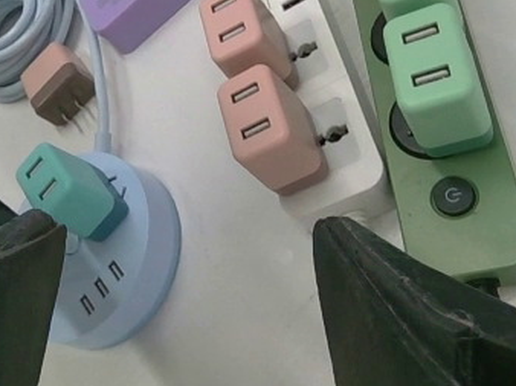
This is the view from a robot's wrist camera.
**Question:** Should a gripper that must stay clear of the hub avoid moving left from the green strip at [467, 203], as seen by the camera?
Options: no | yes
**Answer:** yes

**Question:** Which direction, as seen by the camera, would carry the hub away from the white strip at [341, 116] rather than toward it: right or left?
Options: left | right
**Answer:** left

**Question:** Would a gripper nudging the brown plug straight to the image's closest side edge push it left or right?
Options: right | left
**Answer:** left

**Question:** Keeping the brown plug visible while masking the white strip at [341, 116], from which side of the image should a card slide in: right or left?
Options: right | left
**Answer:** right

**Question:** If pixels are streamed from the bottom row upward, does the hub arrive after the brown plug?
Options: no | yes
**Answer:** no

